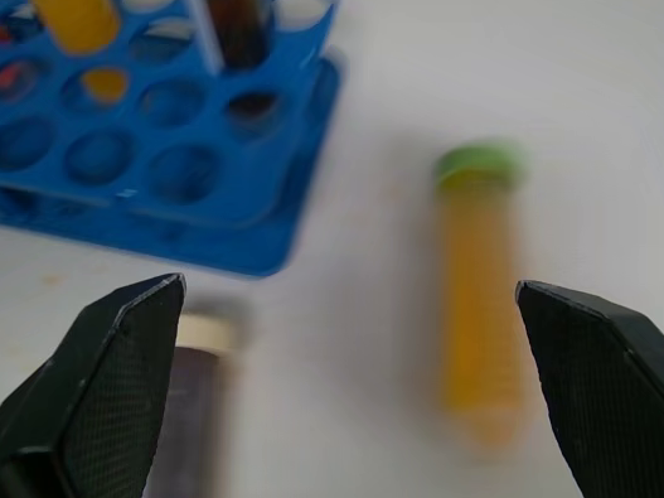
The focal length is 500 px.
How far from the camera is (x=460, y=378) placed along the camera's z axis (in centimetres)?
17.5

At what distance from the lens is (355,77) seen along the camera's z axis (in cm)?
26.1

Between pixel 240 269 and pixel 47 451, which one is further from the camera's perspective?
pixel 240 269

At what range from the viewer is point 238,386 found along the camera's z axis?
0.627 ft

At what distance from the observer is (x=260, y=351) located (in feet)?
0.649

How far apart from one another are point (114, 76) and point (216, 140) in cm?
6.4

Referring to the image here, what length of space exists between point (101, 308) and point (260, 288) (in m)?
0.139

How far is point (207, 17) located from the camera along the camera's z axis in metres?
0.181

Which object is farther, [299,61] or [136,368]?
[299,61]

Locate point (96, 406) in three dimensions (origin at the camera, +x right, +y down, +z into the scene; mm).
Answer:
(-30, 20, 61)

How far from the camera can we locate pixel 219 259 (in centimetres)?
21.4

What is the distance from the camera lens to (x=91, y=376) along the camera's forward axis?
60 millimetres

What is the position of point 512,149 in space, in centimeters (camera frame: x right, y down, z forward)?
(8.2, -4.5, 23.2)

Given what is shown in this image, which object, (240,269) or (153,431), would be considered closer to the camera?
(153,431)

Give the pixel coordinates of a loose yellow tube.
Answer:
[475, 294]

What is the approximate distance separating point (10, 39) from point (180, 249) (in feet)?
0.429

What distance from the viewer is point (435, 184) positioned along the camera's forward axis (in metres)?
0.228

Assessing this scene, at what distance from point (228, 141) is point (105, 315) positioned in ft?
0.426
